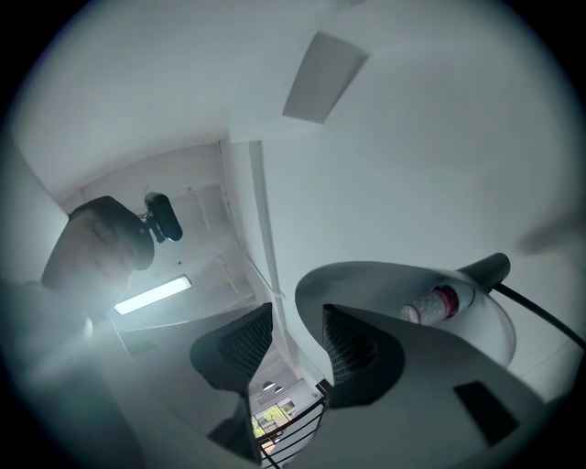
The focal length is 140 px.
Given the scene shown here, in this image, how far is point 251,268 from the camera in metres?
1.677

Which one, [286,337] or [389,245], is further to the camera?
[286,337]

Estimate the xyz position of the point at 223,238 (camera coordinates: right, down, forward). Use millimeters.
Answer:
(-944, 43, 1654)

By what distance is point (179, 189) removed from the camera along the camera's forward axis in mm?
1100

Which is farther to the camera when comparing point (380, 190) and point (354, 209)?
point (354, 209)

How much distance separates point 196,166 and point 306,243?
4.484 ft

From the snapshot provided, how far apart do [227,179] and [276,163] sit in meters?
0.888

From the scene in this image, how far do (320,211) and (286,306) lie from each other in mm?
1077

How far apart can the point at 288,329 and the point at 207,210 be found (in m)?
1.715

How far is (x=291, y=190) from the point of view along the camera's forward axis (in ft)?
1.839

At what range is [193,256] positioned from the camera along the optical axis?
149.7cm

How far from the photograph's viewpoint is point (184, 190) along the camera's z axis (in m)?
1.138

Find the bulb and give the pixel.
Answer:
[429, 305]

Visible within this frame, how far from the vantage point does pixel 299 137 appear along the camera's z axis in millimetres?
417

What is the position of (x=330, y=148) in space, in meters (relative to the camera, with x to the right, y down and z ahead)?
(0.091, -0.241, 0.344)

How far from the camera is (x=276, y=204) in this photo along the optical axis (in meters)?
0.712

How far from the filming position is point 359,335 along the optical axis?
62mm

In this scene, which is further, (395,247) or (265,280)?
(265,280)
